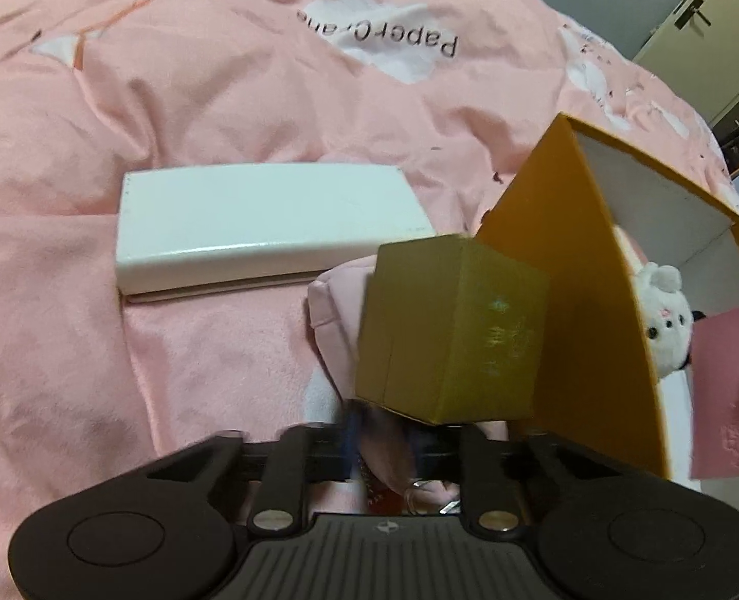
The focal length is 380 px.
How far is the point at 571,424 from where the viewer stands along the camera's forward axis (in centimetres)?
13.1

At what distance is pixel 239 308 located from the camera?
0.16 meters

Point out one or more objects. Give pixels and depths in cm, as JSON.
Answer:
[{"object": "white case", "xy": [268, 231], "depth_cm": 16.0}, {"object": "soft pink pouch", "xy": [335, 303], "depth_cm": 15.3}, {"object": "gold carton", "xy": [453, 329], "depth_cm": 10.4}]

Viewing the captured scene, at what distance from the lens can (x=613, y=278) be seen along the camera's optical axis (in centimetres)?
12.0

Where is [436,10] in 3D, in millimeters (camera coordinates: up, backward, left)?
(297, -304, -64)

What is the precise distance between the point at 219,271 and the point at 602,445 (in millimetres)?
167

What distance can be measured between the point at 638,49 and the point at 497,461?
7.497 feet

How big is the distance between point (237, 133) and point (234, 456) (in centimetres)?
18.0

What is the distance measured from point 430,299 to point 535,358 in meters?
0.05

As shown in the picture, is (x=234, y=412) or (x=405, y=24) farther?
(x=405, y=24)

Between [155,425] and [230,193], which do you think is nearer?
[155,425]

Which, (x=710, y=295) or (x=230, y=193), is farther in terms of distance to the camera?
(x=710, y=295)

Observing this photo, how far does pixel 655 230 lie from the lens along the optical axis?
0.749ft

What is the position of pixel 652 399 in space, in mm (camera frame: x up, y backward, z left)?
(-31, -93, -89)

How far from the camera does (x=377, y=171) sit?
20.5 cm

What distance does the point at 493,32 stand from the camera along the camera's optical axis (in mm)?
311

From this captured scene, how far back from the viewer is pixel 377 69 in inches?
12.54

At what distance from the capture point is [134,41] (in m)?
0.16
